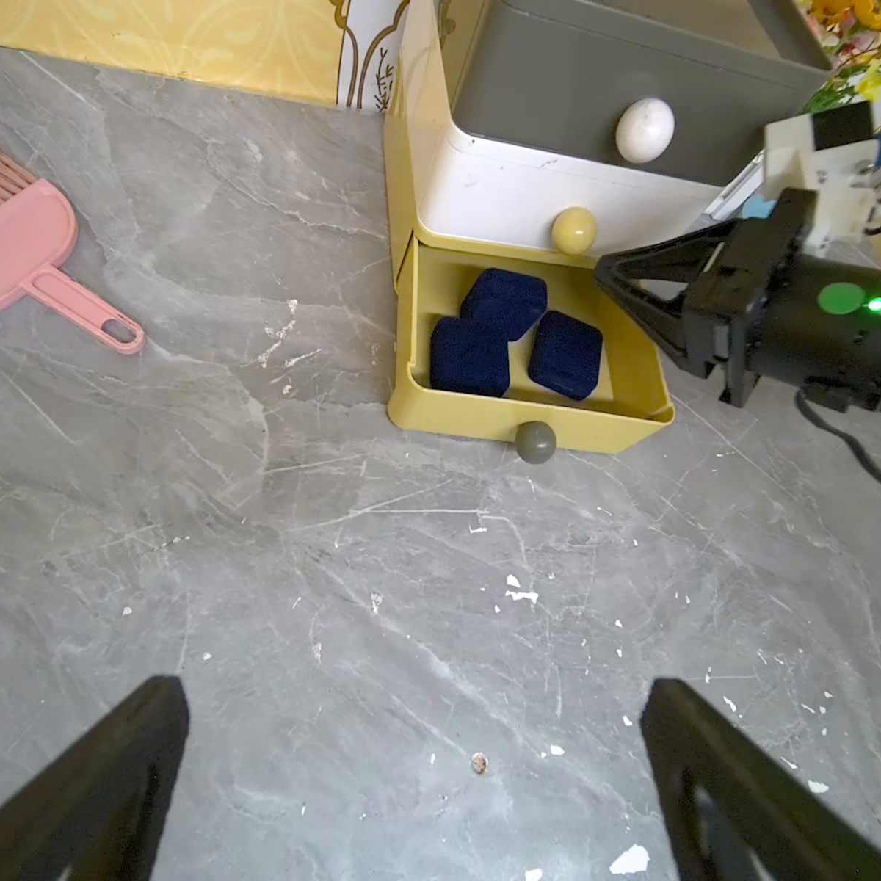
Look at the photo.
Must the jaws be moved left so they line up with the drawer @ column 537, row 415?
No
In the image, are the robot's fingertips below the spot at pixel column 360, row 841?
No.
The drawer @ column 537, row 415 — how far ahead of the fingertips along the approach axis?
0.248 m.
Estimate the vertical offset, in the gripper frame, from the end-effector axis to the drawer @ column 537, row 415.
0.061 m down.
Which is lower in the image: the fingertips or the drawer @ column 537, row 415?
The fingertips.
